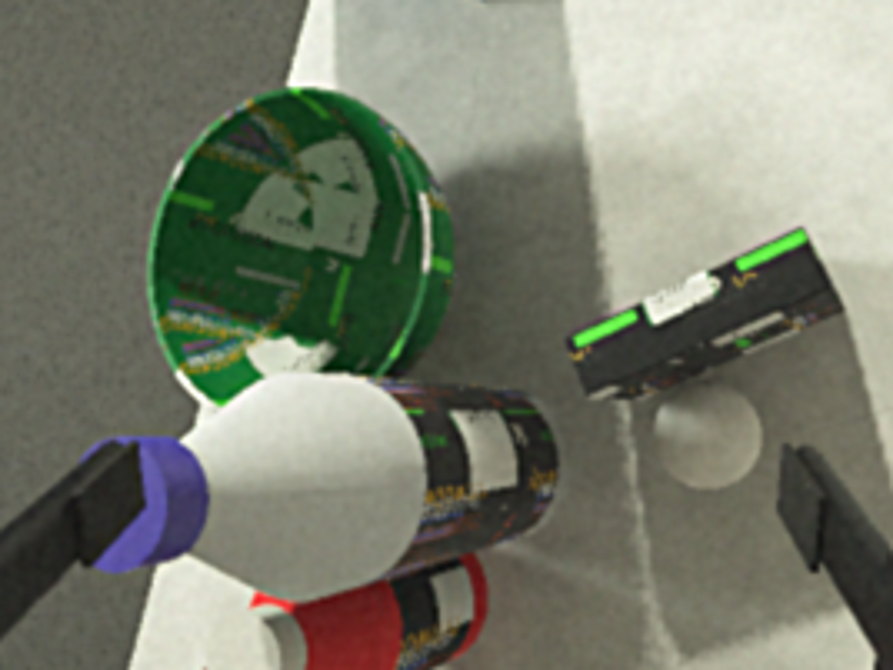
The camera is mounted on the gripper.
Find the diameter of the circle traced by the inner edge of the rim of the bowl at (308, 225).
5.2in.
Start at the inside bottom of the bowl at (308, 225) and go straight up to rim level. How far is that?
2.5in.
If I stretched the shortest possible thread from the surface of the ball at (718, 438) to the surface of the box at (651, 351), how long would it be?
0.2in.
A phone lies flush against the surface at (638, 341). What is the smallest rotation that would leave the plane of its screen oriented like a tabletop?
0 deg.
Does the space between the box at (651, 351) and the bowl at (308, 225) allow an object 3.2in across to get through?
No.
